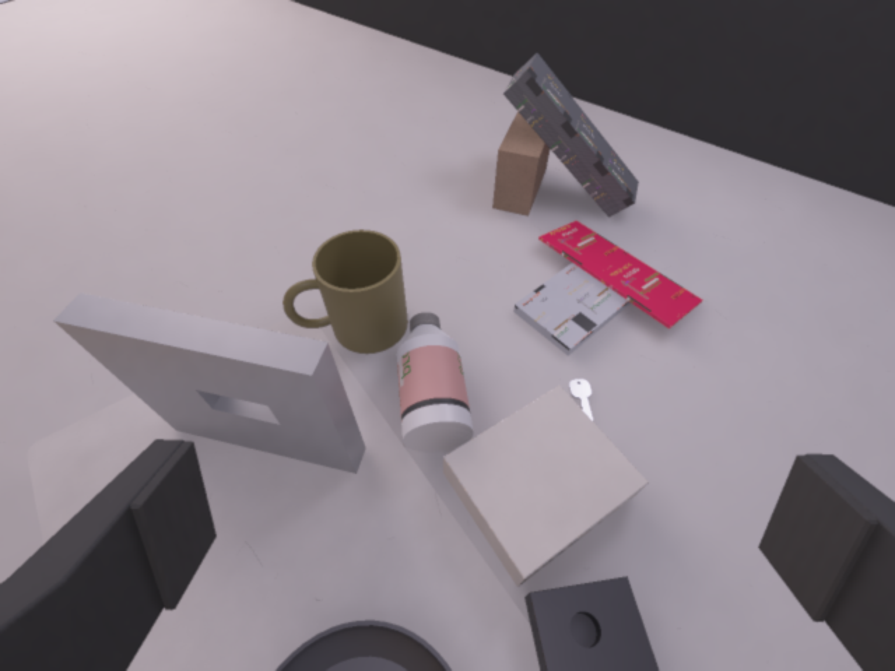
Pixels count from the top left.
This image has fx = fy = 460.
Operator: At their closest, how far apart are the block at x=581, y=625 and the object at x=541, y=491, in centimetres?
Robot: 0.8 cm
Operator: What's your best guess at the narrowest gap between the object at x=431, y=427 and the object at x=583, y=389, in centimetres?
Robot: 10.5 cm
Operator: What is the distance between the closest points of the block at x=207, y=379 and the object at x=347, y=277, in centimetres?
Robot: 8.9 cm
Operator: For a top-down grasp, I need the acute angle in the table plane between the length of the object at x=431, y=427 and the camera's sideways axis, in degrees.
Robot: 83°
